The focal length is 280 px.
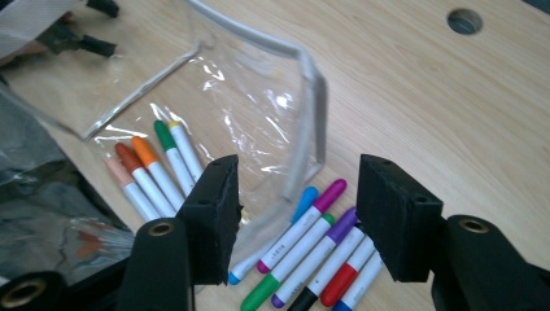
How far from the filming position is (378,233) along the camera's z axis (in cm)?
8.7

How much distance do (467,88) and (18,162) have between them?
0.620 meters

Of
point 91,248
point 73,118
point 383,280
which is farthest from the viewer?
point 73,118

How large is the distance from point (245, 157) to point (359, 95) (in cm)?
17.1

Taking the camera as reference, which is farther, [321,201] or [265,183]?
[265,183]

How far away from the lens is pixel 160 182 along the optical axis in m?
0.323

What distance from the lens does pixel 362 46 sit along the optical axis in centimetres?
39.7

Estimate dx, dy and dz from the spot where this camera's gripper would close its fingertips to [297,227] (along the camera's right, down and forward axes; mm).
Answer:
(16, 71, 192)

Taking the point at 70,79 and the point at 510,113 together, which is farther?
the point at 70,79

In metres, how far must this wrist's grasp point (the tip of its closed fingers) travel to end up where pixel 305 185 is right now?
0.224

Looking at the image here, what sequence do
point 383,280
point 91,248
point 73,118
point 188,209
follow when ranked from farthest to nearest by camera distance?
point 73,118
point 91,248
point 383,280
point 188,209

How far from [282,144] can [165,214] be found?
158 millimetres

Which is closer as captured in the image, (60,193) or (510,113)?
(510,113)

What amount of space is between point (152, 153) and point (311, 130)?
0.260 meters

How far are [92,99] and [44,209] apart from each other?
15.7cm

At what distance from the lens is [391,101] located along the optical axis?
36.7 centimetres

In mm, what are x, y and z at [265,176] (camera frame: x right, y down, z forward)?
(-11, 26, 338)

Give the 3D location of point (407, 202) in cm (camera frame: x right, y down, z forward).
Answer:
(3.4, 1.2, 7.1)

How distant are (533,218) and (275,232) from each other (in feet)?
0.951

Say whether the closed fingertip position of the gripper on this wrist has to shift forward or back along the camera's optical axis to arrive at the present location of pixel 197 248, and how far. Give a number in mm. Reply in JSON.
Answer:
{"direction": "back", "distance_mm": 40}

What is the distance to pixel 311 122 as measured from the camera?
13.7 centimetres

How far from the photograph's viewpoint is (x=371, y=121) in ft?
1.177

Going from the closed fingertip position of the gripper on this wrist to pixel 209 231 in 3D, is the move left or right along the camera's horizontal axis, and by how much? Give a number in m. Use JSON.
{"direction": "left", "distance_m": 0.025}

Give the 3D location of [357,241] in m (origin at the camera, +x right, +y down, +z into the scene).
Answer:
(0.088, 0.092, 0.300)

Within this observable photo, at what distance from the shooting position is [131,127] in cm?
36.4

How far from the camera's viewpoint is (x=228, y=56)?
15.63 inches

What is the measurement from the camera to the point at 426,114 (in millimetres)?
360
